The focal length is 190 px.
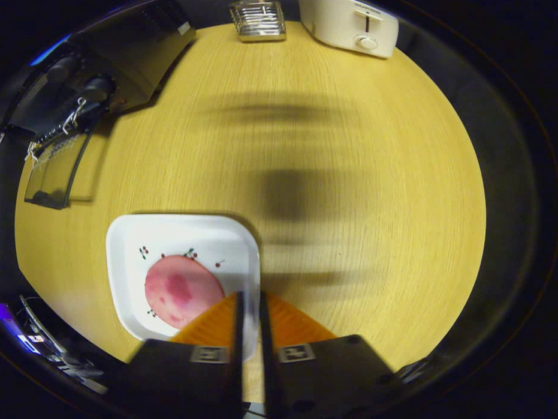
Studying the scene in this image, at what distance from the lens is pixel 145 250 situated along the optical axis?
0.473 feet

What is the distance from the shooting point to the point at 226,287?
0.454 feet

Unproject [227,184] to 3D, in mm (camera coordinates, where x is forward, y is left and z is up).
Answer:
(153, 42, 24)

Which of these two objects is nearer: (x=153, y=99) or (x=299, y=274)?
(x=299, y=274)

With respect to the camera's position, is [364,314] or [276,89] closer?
[364,314]

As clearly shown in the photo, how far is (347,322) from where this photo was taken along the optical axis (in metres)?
0.129

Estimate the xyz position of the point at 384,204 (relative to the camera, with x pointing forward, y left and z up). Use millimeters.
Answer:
(144, -89, 4)

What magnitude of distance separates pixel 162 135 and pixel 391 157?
23.1cm

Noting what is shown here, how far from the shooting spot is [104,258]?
150 millimetres

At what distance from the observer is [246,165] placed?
15.3 centimetres

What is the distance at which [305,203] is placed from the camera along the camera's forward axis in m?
0.147

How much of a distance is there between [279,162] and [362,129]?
91mm

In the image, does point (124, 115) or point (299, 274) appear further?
point (124, 115)

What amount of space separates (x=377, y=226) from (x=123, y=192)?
0.253 meters

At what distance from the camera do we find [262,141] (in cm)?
15.6

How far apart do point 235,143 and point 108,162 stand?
17.8cm

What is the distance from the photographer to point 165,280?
0.132 metres

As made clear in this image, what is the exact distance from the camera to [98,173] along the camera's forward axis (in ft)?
0.551

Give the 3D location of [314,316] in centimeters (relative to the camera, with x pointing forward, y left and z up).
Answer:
(13.2, -3.3, -9.9)

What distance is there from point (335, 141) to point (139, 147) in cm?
20.6

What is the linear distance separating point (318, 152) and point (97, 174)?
0.274 meters
